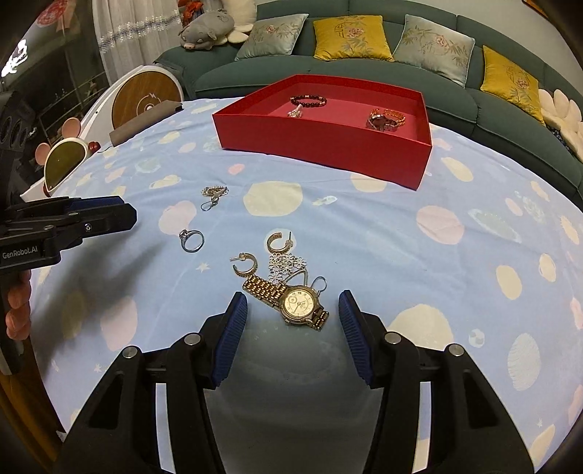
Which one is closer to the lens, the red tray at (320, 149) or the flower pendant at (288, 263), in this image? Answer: flower pendant
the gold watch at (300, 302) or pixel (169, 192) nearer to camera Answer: gold watch at (300, 302)
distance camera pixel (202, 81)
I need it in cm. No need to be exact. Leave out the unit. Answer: 97
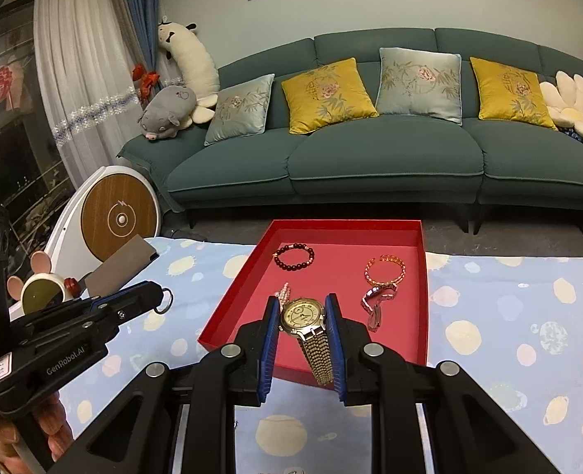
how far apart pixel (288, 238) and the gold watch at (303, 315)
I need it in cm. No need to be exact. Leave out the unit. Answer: 32
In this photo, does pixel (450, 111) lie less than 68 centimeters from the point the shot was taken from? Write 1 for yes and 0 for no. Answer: 0
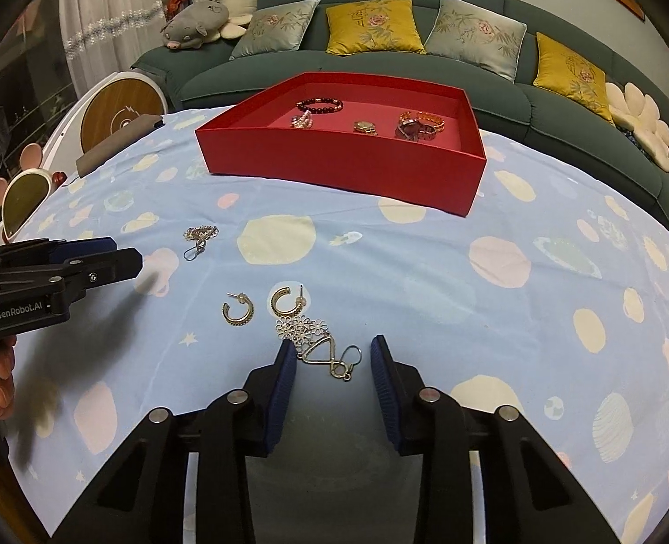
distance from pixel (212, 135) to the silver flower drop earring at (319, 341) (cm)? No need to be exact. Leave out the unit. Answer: 19
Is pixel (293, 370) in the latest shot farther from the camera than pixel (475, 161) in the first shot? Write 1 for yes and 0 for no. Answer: 0
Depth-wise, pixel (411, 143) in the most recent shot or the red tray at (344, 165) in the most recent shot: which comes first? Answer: pixel (411, 143) in the most recent shot
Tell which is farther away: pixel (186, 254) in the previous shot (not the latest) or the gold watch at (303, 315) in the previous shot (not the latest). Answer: pixel (186, 254) in the previous shot (not the latest)
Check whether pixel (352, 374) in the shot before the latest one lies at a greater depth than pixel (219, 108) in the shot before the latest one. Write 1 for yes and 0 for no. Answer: 0
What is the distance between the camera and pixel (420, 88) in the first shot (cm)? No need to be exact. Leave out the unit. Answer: 60
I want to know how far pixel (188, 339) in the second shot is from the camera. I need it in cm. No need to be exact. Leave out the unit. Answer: 32
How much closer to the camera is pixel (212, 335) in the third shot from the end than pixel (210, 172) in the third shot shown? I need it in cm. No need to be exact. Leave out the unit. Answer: 15
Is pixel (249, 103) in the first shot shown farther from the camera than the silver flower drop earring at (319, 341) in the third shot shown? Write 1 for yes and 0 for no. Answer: 1
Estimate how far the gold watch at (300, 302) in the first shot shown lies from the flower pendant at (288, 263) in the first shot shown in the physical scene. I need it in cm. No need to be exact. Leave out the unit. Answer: 4
